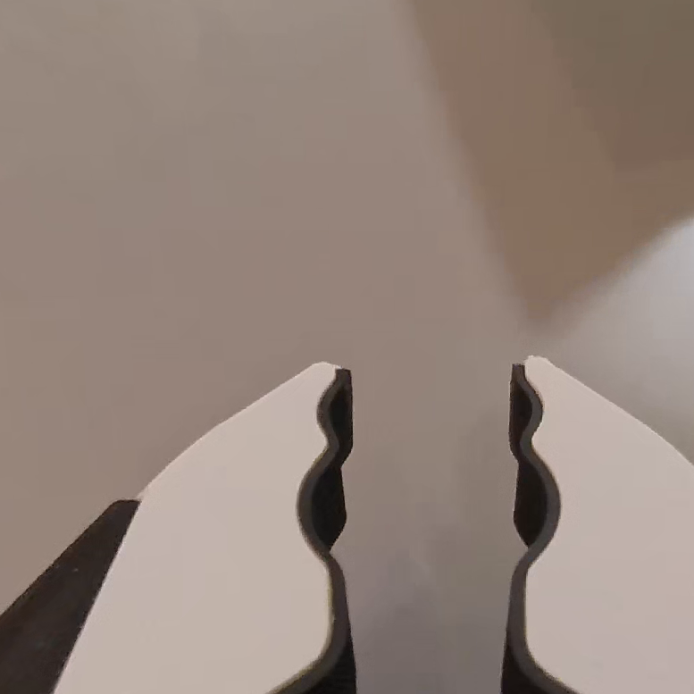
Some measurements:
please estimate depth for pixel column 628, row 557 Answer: 7.8 cm
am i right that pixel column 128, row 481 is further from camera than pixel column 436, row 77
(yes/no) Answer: no
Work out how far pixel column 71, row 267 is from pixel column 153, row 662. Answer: 17.7 cm
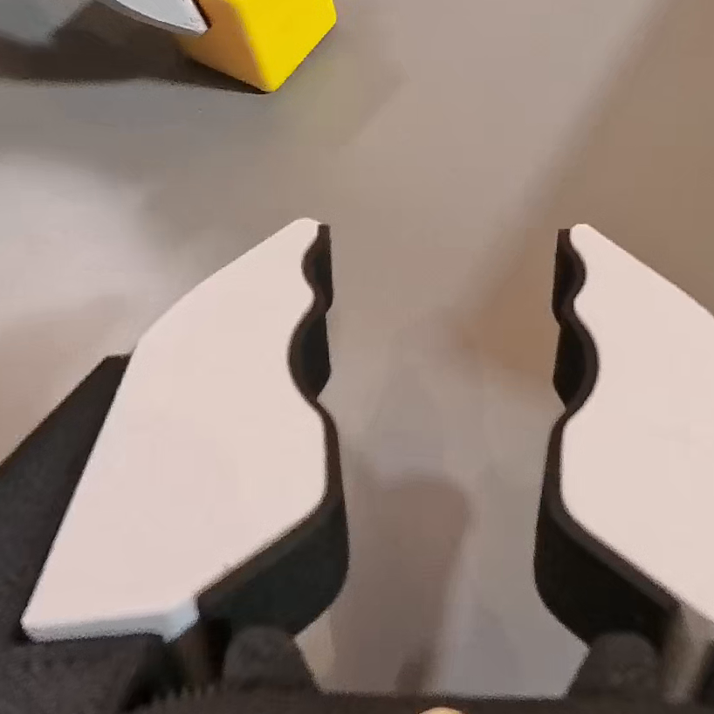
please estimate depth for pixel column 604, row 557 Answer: 6.9 cm
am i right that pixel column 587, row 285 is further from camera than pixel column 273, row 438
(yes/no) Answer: yes
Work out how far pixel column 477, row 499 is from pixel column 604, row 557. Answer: 10.5 cm
